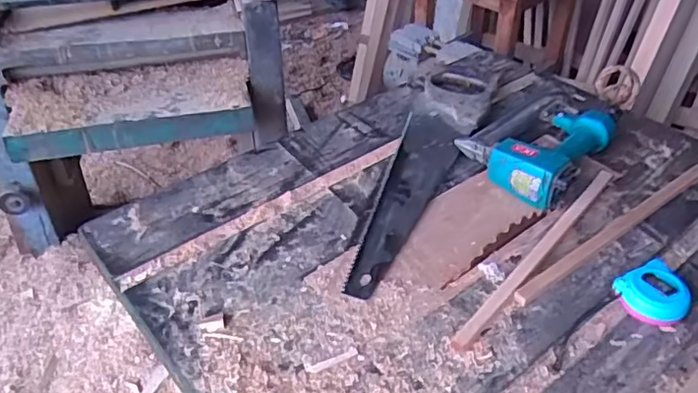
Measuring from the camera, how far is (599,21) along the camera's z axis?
1825 millimetres

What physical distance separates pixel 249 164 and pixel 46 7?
804mm

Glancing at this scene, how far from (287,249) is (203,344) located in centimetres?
15.9

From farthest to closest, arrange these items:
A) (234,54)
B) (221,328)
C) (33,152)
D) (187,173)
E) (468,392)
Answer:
1. (187,173)
2. (234,54)
3. (33,152)
4. (221,328)
5. (468,392)

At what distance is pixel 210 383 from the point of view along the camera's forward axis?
56.5cm

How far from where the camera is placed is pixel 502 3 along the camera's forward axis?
1598 mm

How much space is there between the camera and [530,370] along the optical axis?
0.57 metres

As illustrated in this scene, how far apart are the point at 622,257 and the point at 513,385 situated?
0.23 meters

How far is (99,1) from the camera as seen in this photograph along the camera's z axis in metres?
1.34

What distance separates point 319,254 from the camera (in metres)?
0.70

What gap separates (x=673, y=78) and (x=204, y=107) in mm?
1188

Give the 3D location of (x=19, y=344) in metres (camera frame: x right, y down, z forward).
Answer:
(-0.765, 0.343, 1.356)

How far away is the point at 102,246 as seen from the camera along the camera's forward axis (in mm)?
724

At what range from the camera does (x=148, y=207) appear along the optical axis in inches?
30.79

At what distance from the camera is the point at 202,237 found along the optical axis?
0.74 meters

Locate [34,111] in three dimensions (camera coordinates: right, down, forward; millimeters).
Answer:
(-692, -187, 1287)

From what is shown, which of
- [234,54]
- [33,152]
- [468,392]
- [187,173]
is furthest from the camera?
[187,173]

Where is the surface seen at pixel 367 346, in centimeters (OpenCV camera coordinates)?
(1.8, 15.2, 59.2)

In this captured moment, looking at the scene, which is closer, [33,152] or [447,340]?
[447,340]

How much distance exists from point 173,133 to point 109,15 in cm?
36.6

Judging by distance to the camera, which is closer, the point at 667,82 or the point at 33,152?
the point at 33,152

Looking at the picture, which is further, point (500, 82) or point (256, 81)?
point (256, 81)

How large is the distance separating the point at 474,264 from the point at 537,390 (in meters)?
0.16
